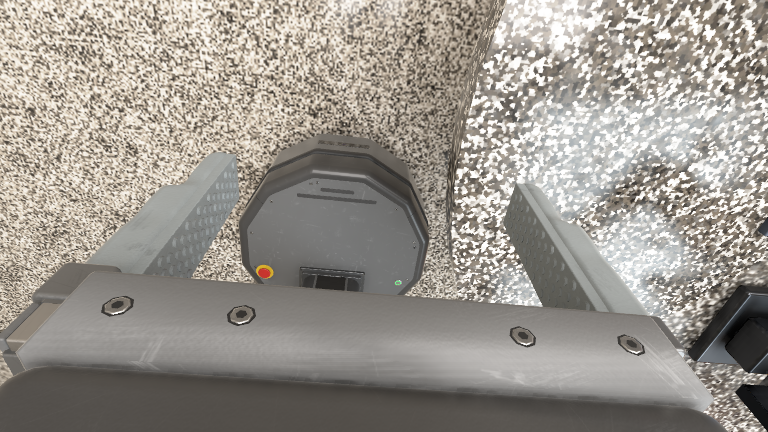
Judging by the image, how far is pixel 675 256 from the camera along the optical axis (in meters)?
0.471

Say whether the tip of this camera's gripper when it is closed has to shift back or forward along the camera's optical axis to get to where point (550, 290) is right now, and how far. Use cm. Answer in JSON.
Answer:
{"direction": "back", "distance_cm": 4.0}

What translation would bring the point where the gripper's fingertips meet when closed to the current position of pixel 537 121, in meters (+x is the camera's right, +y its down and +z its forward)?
(0.150, -0.080, 0.220)

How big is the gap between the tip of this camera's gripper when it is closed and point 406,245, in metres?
0.908

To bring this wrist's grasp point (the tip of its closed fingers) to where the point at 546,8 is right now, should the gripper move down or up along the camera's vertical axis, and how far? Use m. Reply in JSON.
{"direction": "up", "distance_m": 0.162}

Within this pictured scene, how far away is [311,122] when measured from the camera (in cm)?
115.3

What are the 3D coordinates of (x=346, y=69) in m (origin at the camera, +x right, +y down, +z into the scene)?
(-0.101, -0.395, 1.076)

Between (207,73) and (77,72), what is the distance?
349mm

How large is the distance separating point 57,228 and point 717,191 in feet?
5.640

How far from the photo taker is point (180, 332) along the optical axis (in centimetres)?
6.5

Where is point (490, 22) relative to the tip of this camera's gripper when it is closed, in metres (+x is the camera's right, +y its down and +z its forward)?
(0.099, -0.164, 0.197)

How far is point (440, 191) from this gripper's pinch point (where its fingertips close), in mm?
1128

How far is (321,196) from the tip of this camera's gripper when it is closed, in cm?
83.4

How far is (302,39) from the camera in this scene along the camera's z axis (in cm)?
103.5

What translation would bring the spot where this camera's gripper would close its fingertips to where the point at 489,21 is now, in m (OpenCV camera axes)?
(0.099, -0.167, 0.201)

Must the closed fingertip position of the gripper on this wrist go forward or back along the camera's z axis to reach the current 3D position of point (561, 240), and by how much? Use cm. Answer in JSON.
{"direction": "back", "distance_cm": 3.6}

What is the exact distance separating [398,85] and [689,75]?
31.83 inches

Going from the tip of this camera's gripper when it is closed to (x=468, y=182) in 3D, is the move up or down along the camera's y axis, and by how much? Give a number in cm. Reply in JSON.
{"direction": "up", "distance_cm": 2.4}

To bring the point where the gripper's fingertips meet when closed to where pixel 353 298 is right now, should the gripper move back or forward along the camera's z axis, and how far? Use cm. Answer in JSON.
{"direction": "back", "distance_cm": 8.7}

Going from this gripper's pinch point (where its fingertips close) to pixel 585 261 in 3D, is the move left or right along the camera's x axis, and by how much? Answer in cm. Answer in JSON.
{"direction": "right", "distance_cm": 6.3}
